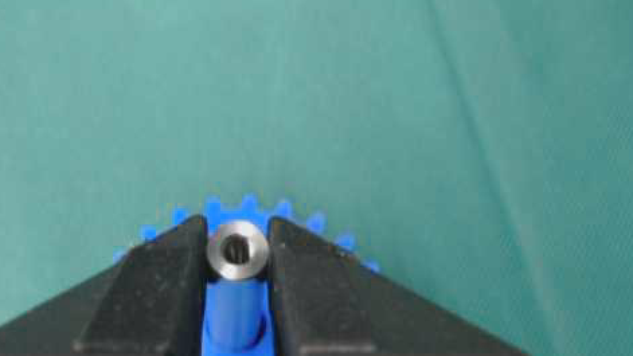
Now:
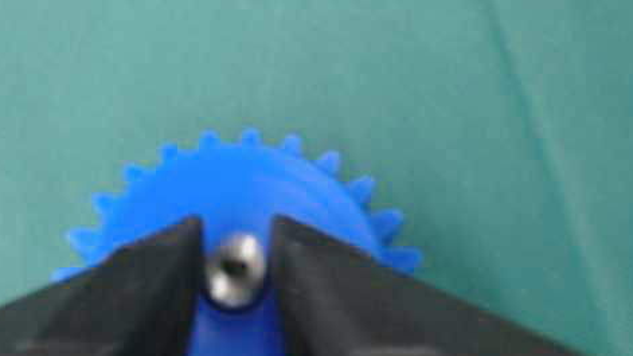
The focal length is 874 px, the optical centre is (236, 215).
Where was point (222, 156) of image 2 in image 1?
[229, 217]
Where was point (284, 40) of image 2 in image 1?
[280, 116]
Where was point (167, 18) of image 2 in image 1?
[178, 95]
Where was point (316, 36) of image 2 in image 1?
[308, 112]
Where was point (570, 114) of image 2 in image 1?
[528, 181]
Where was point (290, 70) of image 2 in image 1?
[286, 141]
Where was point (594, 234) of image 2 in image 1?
[549, 285]
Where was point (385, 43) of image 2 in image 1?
[367, 119]
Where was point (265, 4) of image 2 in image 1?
[263, 84]
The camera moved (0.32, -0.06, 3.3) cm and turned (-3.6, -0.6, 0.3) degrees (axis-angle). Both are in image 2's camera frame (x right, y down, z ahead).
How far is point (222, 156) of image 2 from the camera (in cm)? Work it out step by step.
Match in image 1: (229, 217)
Lens distortion: small
Without the rotation = (229, 217) rotated by (3.6, 0.6, -0.3) degrees = (238, 162)
Parallax in x = 238 - 222 = 16 px
Pixels from centre = 238 - 236 = 2 px
Depth = (focal length × move right - pixels from centre × move ahead) / parallax = (874 × 0.32 - 2 × 3.3) / 16 = (279.68 - 6.6) / 16 = 273.08 / 16 = 17.1 cm
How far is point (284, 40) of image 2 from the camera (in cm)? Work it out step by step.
Match in image 1: (280, 116)
Lens distortion: small
Without the rotation = (280, 116) rotated by (3.6, 0.6, -0.3) degrees = (289, 60)
Parallax in y = 60 - 40 = 20 px
Pixels from centre = 60 - 215 = -155 px
Depth = (focal length × move down - pixels from centre × move ahead) / parallax = (874 × (-0.06) - (-155) × 3.3) / 20 = (-52.44 - (-511.5)) / 20 = 459.06 / 20 = 23.0 cm
